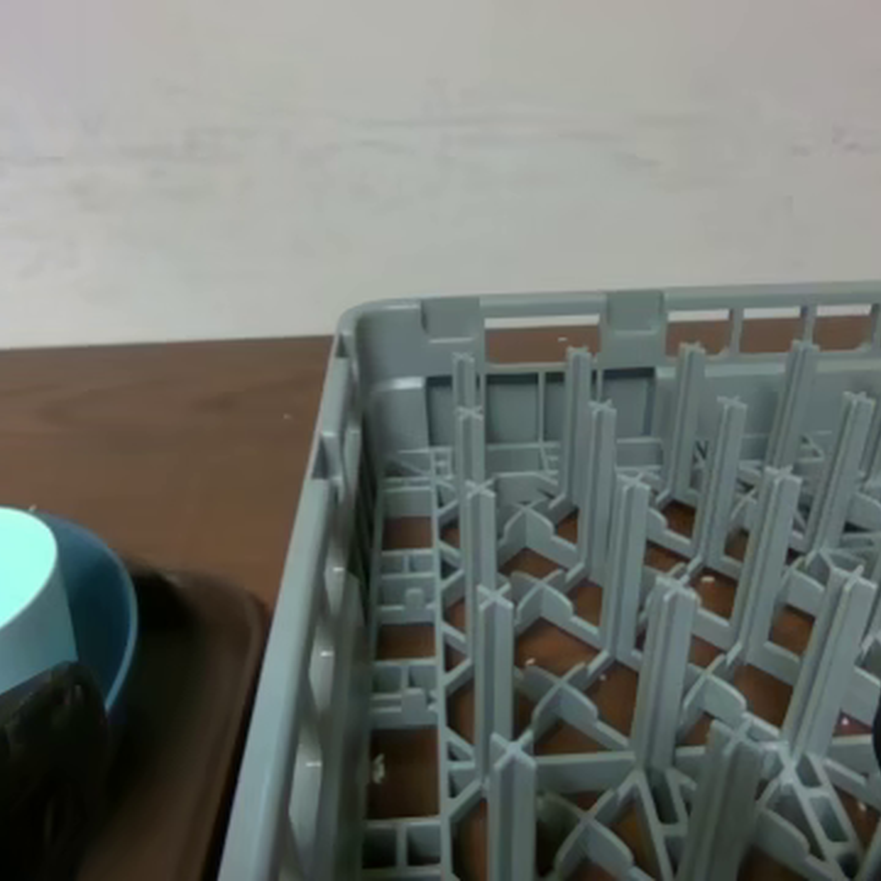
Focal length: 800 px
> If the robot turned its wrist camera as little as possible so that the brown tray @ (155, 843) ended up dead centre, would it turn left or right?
left
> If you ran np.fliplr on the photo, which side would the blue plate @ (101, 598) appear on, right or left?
right
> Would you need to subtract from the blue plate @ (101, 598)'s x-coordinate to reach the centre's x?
no
